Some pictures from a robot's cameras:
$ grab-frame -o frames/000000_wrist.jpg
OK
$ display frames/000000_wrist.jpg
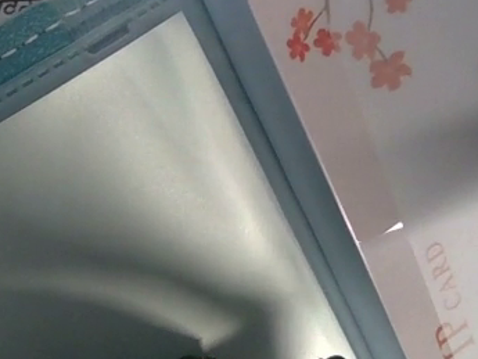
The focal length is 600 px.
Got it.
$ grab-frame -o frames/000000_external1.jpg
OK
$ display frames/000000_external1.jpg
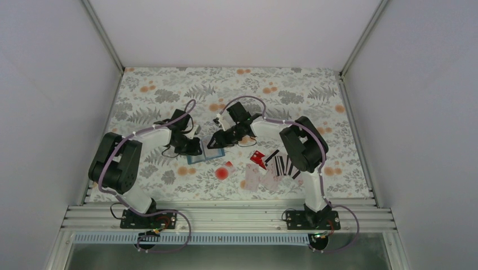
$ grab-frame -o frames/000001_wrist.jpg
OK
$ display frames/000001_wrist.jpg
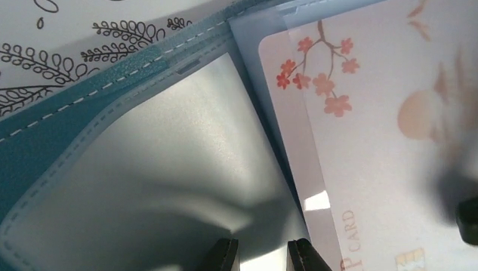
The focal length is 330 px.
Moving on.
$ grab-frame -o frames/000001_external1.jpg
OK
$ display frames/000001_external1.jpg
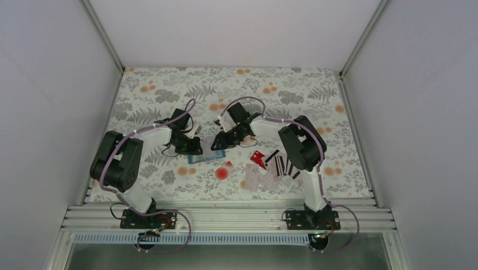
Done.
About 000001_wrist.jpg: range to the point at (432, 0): 70 millimeters.
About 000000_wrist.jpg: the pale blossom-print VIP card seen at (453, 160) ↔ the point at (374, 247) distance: 18 millimeters.
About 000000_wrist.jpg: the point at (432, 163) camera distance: 89 millimeters.
